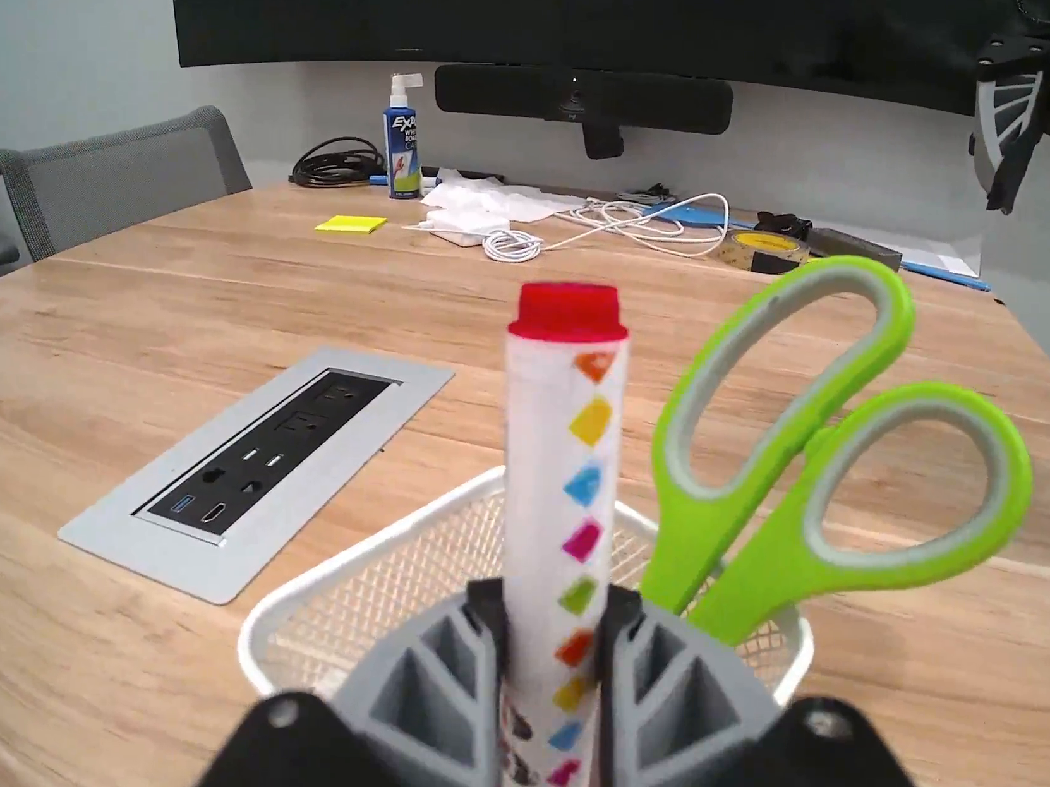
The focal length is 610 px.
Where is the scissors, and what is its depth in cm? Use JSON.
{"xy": [892, 570], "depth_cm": 12.0}
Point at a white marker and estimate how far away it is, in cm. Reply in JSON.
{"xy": [562, 507], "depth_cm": 9.2}
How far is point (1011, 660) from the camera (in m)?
0.257
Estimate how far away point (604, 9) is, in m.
0.840
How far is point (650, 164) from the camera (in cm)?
104.5
